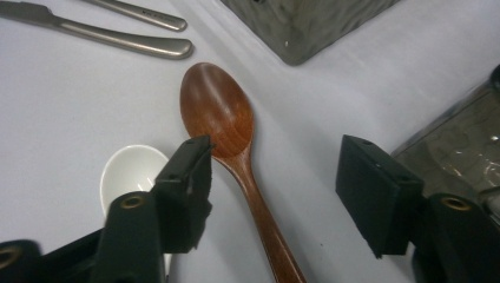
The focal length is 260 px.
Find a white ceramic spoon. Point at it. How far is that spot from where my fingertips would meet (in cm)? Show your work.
Where the fingertips would meet: at (269, 156), depth ≈ 11.2 cm
White ceramic spoon: at (136, 163), depth ≈ 14.0 cm
Ahead = object depth - fingertip depth = 14.0 - 11.2 = 2.8 cm
Right of the fingertips ≈ -7.1 cm
Down from the fingertips ≈ 0.6 cm
Straight-line distance = sqrt(ahead^2 + right^2 + down^2) = sqrt(2.8^2 + (-7.1)^2 + 0.6^2) = 7.7 cm
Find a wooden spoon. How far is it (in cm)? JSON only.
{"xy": [216, 110], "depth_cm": 15.0}
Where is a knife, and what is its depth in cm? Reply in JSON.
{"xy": [171, 48], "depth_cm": 18.9}
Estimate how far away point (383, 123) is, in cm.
16.4
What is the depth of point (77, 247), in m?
0.060
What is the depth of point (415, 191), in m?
0.066
